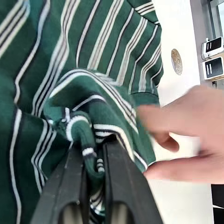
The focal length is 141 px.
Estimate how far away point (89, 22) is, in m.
0.139
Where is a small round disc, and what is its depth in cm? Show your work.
Location: (176, 62)
Opposite edges: (173, 48), (180, 75)
Size in the image = √((180 − 173)² + (75 − 48)²) = 28 px
Real size ≈ 5.6 cm
Distance from the camera = focal length × real size ÷ size in the image = 141 × 5.6 ÷ 28 = 28.2 cm
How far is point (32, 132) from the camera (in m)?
0.090
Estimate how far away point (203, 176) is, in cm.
11.8
